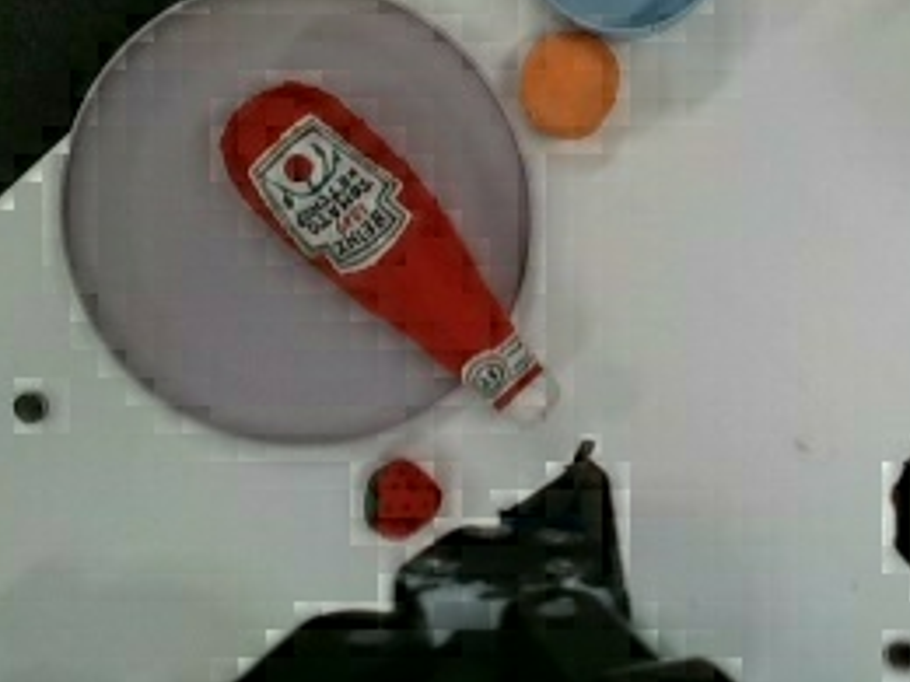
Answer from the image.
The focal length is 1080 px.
Please estimate the real-world length of the ketchup at (337, 194), taking its longest visible dimension. Measure in m. Return JSON. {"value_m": 0.222}
How wide does the ketchup at (337, 194) measure in m? Return JSON. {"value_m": 0.065}
i need the depth for the ketchup at (337, 194)
Measure in m. Return JSON. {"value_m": 0.543}
